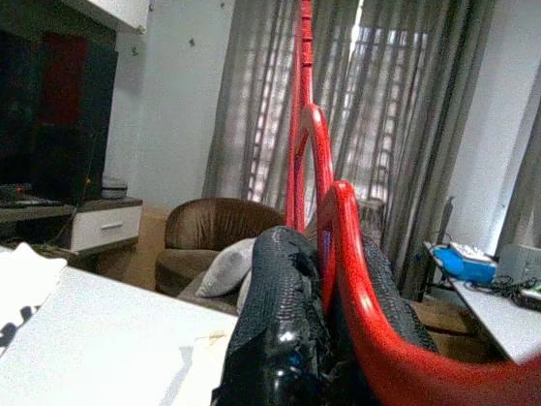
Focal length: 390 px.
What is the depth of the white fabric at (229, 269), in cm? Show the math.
Actual size ≈ 13.1 cm
Edges: (214, 258), (242, 279)
Size in the image = √((242 - 214)² + (279 - 258)²) = 35 px
Depth = focal length × actual size / size in the image = 390 × 13.1 / 35 = 146.0 cm
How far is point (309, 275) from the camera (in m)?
0.07
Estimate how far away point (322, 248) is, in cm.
8.5
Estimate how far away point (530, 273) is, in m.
1.34
